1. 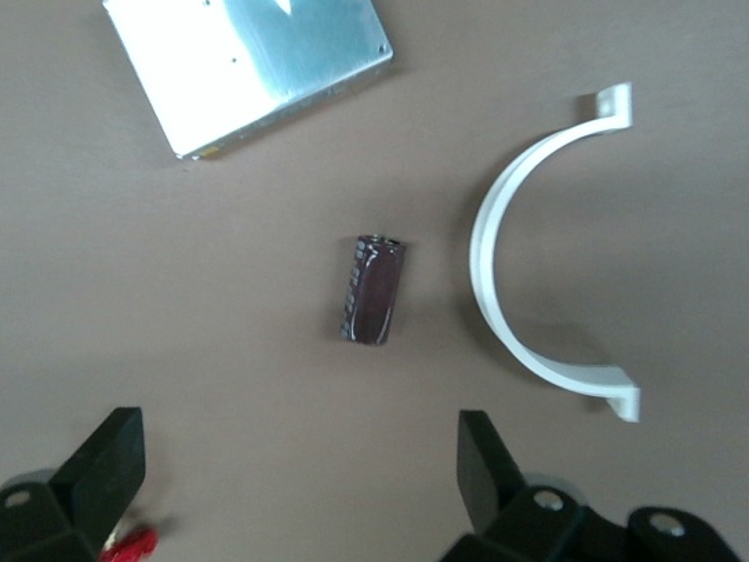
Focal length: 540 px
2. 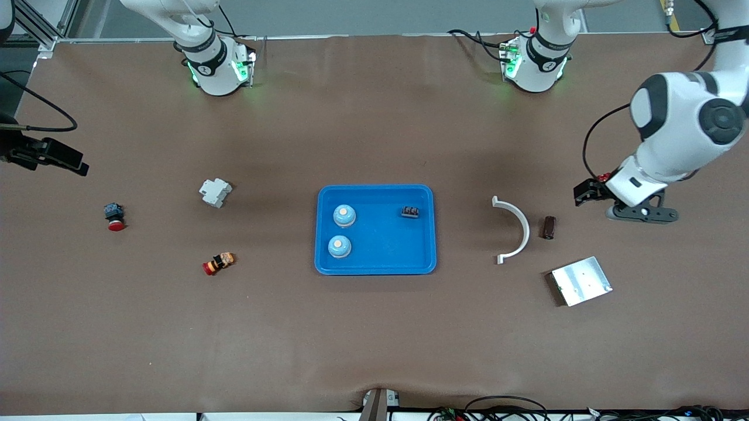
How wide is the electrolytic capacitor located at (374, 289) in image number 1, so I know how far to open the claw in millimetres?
~29 millimeters
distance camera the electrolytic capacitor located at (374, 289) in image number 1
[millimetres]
~316 millimeters
